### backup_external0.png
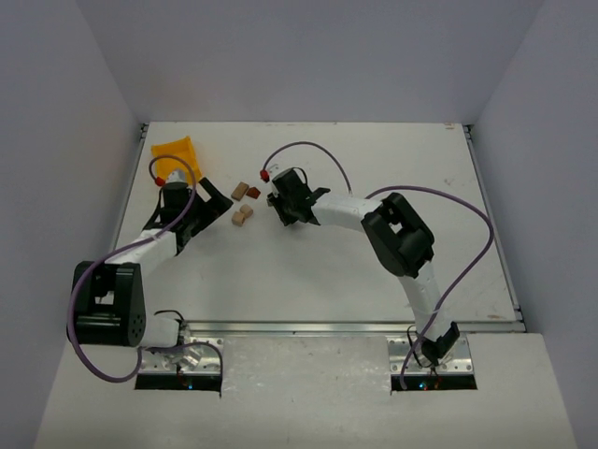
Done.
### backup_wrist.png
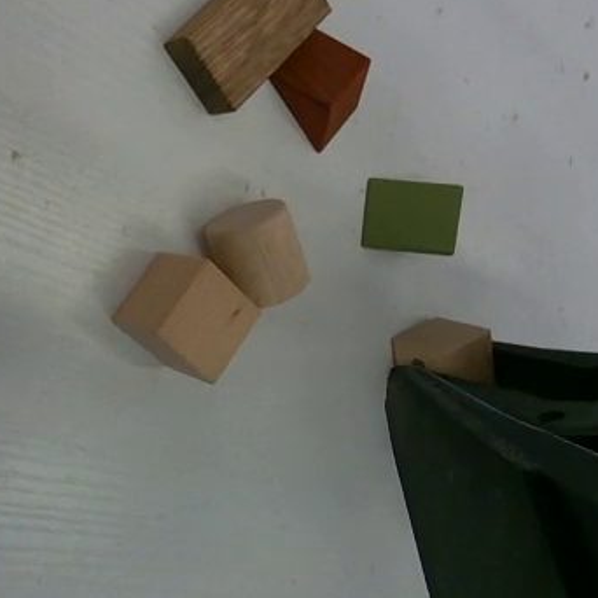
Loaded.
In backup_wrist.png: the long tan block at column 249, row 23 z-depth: 22.4 cm
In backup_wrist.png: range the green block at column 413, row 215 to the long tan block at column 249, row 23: 10.6 cm
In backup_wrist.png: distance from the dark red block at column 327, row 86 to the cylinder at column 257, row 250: 6.9 cm
